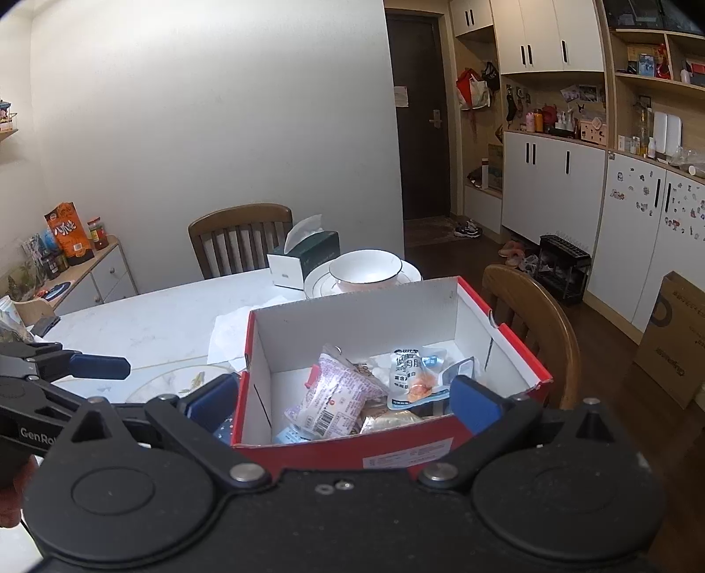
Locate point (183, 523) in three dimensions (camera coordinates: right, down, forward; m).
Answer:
(-0.025, 0.034, 0.037)

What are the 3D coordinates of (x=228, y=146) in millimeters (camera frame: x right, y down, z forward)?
(-464, -612, 1137)

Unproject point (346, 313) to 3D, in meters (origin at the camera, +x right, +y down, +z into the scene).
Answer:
(0.001, 0.016, 0.420)

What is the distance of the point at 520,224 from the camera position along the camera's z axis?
2.21 meters

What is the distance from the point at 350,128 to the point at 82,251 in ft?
3.94

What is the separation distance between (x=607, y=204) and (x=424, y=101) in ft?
6.42

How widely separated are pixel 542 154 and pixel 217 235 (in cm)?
205.4

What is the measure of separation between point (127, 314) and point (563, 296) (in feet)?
7.10

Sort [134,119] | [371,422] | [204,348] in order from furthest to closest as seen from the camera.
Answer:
1. [134,119]
2. [204,348]
3. [371,422]

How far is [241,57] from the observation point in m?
0.96

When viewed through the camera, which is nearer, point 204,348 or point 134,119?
point 204,348

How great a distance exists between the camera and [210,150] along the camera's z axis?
1125 mm

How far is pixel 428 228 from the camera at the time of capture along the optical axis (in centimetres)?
297.3

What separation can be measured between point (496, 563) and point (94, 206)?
160.4cm

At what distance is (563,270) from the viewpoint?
1.80 m

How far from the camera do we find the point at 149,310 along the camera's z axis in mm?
647

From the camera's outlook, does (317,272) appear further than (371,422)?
Yes

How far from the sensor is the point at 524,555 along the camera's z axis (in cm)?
3.3

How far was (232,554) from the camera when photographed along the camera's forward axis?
0.04 m

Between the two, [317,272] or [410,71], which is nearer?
[317,272]

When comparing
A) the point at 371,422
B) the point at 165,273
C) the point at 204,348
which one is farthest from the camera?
the point at 165,273

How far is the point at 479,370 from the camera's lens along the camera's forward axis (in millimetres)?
389

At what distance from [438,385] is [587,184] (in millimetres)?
1893
